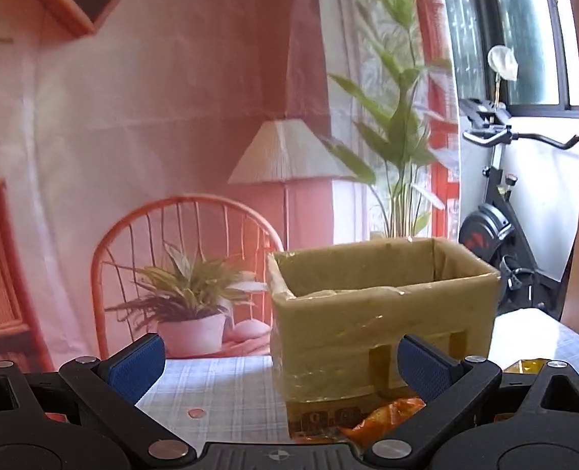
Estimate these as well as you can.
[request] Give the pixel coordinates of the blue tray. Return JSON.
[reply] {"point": null}
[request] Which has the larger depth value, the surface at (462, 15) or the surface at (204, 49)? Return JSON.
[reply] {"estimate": "surface at (462, 15)"}
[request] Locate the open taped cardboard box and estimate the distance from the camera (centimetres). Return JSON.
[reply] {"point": [382, 311], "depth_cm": 41.1}
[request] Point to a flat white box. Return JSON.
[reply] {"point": null}
